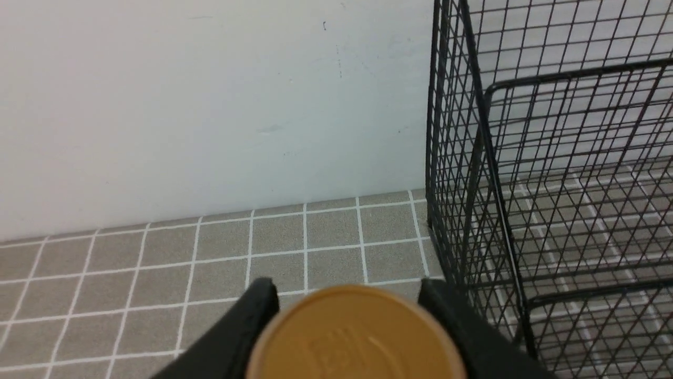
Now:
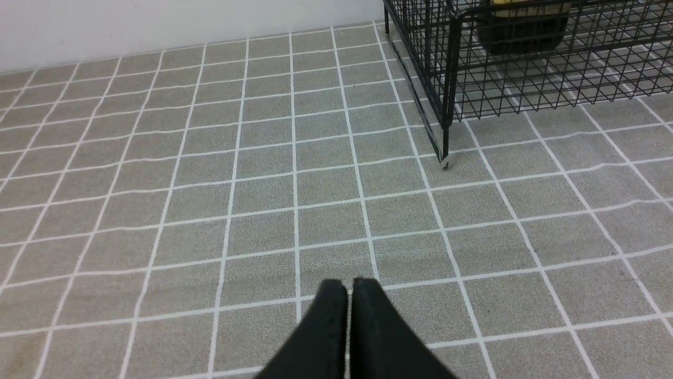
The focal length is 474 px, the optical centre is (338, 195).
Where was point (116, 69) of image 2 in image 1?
[87, 259]
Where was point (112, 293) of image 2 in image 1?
out of view
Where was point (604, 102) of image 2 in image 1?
out of view
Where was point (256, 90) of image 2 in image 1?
hidden
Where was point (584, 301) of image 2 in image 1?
out of view
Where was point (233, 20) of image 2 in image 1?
[235, 195]
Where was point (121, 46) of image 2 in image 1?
[96, 218]
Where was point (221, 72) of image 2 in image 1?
[215, 280]
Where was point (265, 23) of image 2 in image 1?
[274, 197]
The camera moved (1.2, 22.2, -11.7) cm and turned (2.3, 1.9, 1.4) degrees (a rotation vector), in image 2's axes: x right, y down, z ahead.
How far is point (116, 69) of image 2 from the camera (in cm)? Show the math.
Match in image 1: (87, 259)
Lens distortion: small
Without the rotation = (87, 259) rotated by (-2.3, -1.9, -1.4) degrees = (67, 286)
Parallax in y = 286 - 69 = 217 px
Pixels from centre = 286 - 195 = 91 px
Depth = (focal length × move down - pixels from centre × move ahead) / parallax = (474 × 22.2 - 91 × (-11.7)) / 217 = (10522.8 - (-1064.7)) / 217 = 11587.5 / 217 = 53.4 cm
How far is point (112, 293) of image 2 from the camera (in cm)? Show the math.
Match in image 1: out of view, so can't triangulate
Depth ≈ 30.5 cm
